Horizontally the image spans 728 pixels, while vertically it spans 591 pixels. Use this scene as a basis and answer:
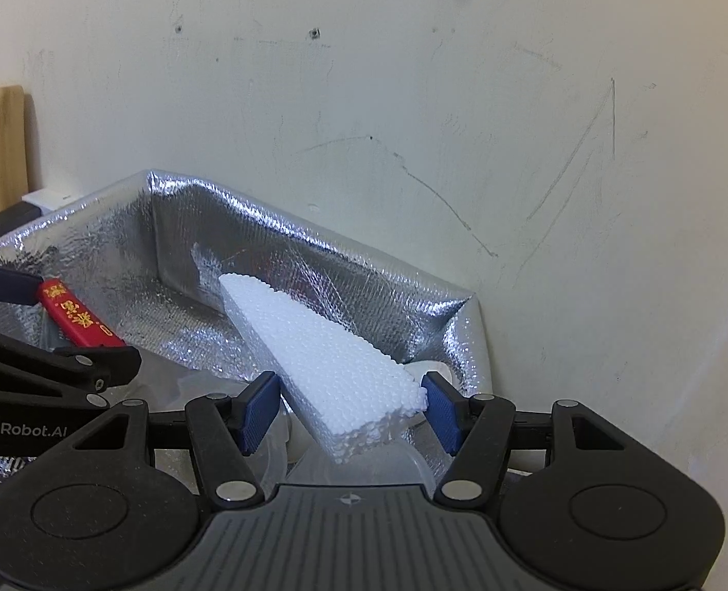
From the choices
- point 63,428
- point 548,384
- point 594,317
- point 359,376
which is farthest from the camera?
point 548,384

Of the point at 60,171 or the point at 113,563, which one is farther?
the point at 60,171

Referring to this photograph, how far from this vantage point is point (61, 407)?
3.15 inches

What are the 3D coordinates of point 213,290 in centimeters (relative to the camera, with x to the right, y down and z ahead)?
(-12.5, -0.4, 30.6)

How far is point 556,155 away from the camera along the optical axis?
0.231 m

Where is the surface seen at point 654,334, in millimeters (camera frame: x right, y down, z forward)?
(257, 35, 270)

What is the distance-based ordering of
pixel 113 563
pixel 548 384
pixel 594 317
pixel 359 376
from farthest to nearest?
pixel 548 384 → pixel 594 317 → pixel 359 376 → pixel 113 563

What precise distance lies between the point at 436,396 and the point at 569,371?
0.249 metres

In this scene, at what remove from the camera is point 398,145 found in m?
0.256

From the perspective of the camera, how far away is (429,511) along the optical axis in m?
0.054

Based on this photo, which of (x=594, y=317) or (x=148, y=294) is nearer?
(x=594, y=317)

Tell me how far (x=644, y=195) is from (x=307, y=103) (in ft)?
0.849

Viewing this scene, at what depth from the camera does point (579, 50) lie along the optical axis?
0.621 feet

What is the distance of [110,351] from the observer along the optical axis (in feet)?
0.450

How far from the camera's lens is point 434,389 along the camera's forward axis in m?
0.126

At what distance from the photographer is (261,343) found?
0.508ft

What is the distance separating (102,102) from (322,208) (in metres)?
0.263

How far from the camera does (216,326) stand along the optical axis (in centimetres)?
33.1

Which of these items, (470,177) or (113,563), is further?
(470,177)

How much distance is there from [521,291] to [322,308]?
0.515 feet

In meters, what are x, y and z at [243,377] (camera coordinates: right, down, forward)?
(-0.102, 0.071, 0.314)

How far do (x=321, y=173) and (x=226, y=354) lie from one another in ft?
0.570

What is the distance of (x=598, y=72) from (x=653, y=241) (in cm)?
13.3
